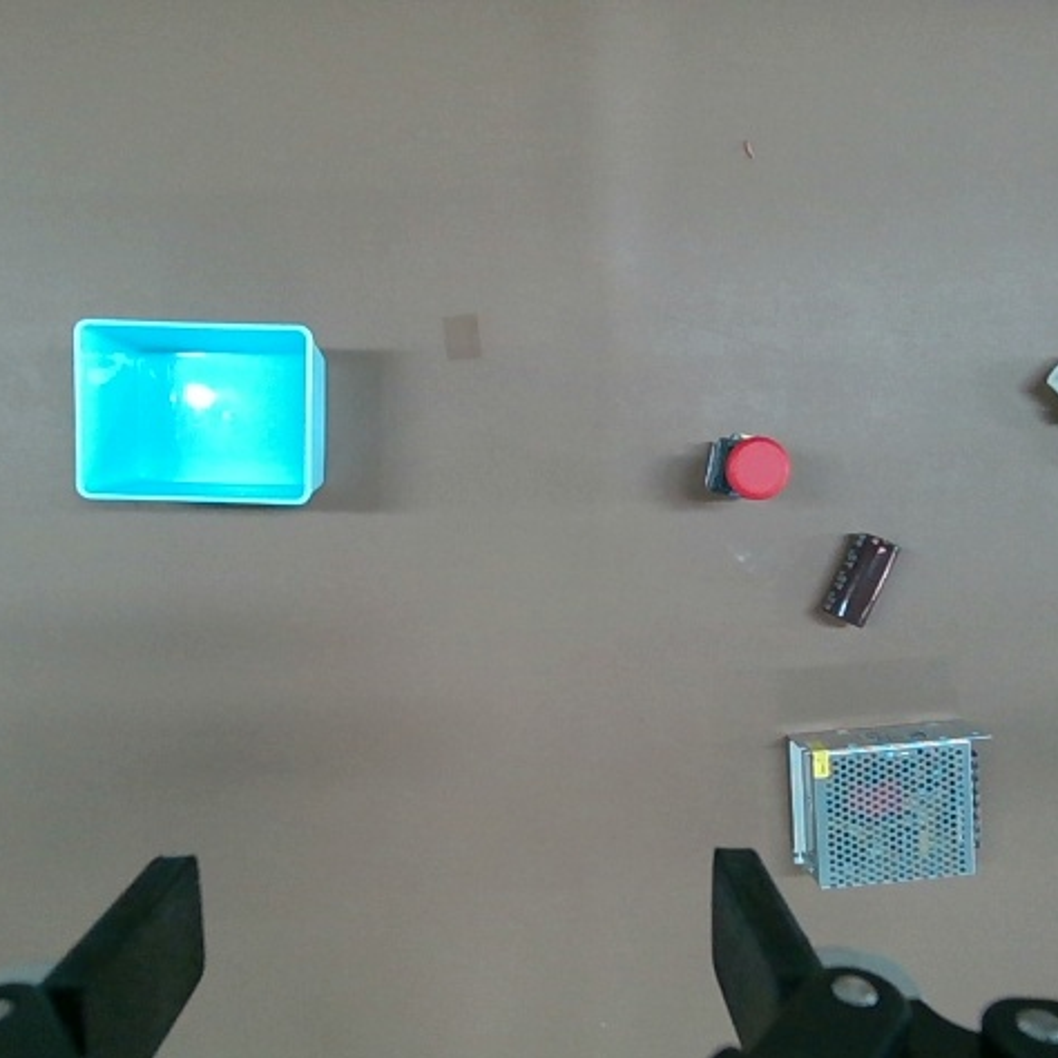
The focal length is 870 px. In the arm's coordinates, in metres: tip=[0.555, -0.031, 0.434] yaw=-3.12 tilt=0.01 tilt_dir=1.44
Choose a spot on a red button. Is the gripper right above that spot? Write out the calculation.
Red button: at (760, 463)
Where the gripper would land: (503, 570)
Gap right in the image ≈ 0.159 m
Gap up in the image ≈ 0.072 m
Image right, in the arm's axes = (cos(yaw), sin(yaw)) = (cos(-3.12), sin(-3.12)) = (-1.000, -0.022)
Image up, in the arm's axes = (-sin(yaw), cos(yaw)) = (0.022, -1.000)
Move = gap right × image right + gap up × image up = 0.159 × (-1.000, -0.022) + 0.072 × (0.022, -1.000) = (-0.157, -0.075) m
Target = tip + move = (0.555, -0.031) + (-0.157, -0.075) = (0.398, -0.106) m
Distance to move = √((-0.157)² + (-0.075)²) = 0.174 m
Lined up (within 0.02 m)? 0.174 ≥ 0.02, so no
